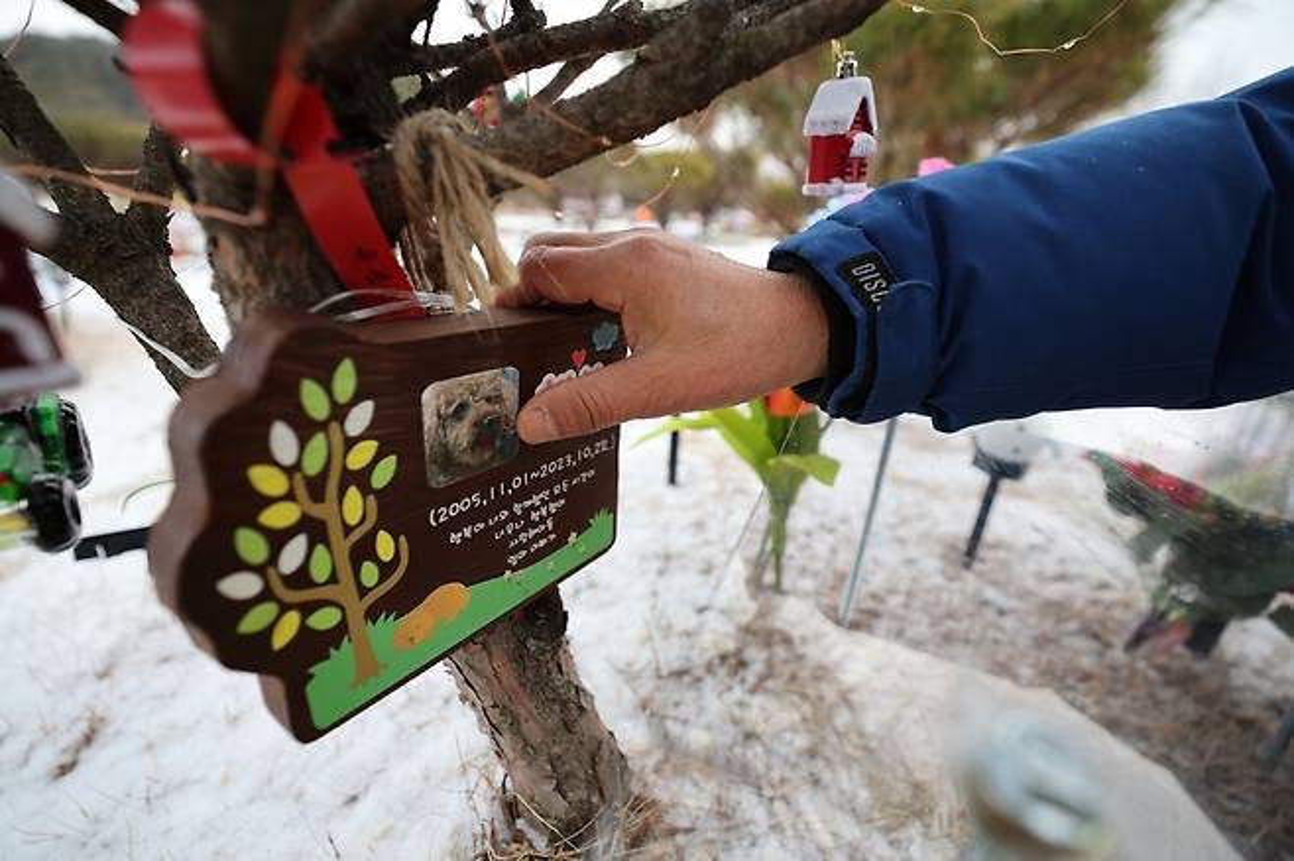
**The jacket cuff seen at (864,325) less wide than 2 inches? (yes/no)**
no

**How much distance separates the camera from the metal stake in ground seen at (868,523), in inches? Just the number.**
33.8

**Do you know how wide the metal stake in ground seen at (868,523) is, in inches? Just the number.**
0.3

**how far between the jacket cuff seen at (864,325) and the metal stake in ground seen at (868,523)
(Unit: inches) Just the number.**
20.9

